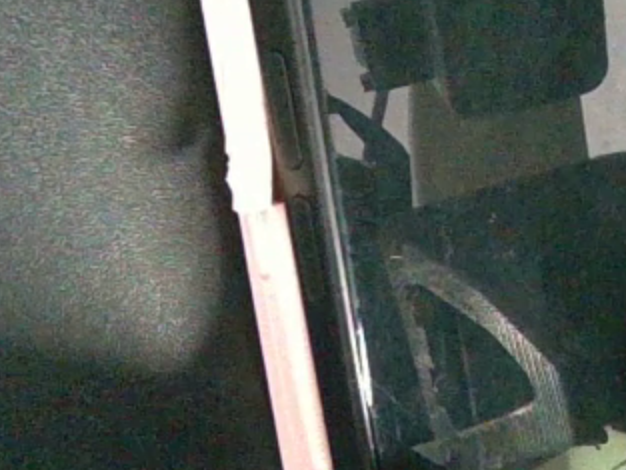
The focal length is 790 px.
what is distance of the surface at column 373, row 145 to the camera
9.0 cm
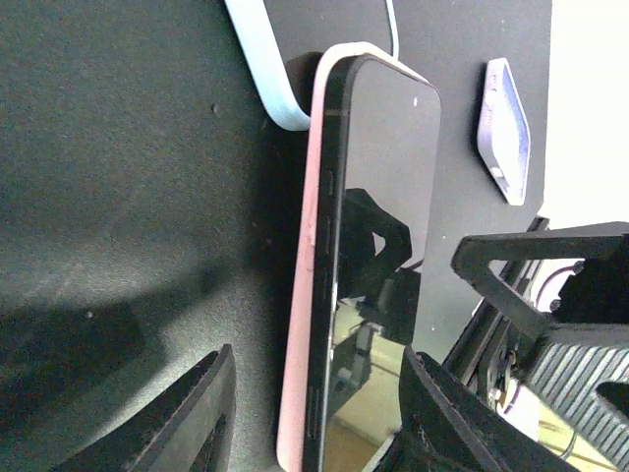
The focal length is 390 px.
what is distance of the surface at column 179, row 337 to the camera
10.2 cm
